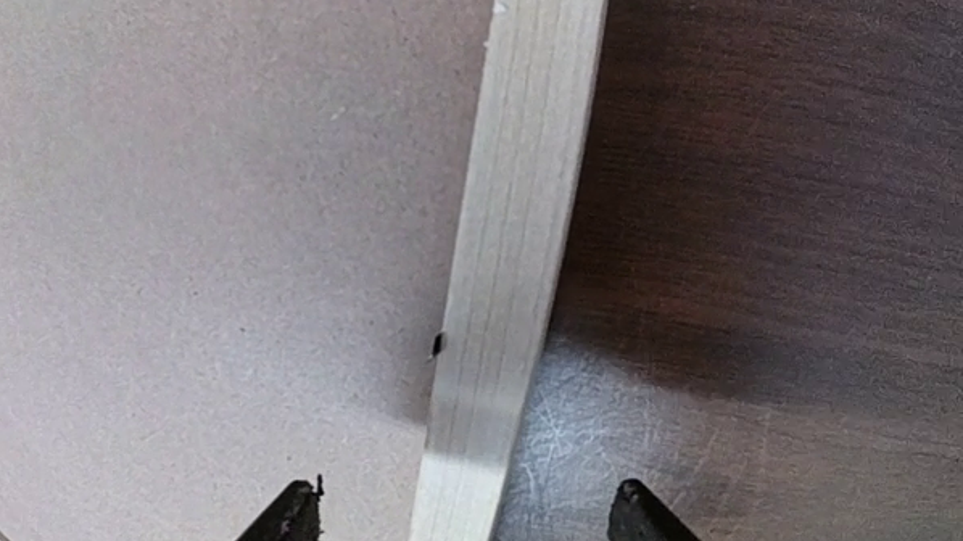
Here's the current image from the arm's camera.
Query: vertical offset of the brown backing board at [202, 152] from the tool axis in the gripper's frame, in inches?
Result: up: 2.0 inches
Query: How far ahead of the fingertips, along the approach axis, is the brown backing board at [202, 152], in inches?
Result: around 2.5 inches
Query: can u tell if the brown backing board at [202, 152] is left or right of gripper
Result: left
